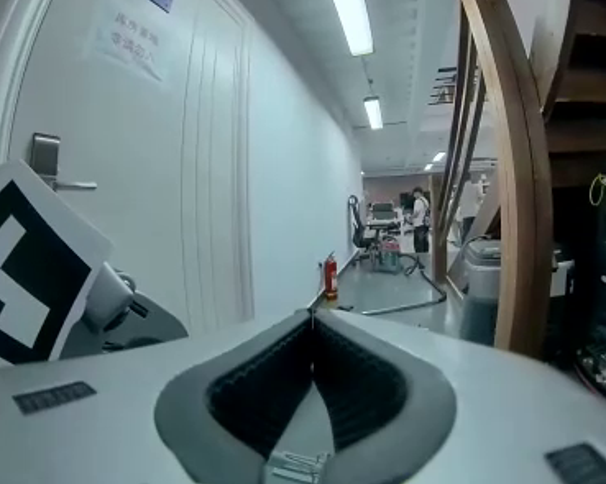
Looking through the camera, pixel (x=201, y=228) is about 1.2 metres away.
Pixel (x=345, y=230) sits 4.0 metres from the camera.
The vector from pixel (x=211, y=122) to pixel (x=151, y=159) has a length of 0.4 metres.
